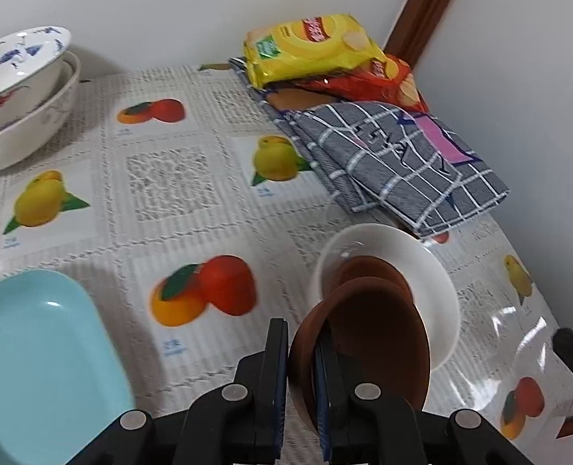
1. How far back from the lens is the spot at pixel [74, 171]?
0.265 meters
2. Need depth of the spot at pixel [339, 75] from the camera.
0.422 meters
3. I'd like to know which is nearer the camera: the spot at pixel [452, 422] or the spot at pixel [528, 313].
the spot at pixel [452, 422]
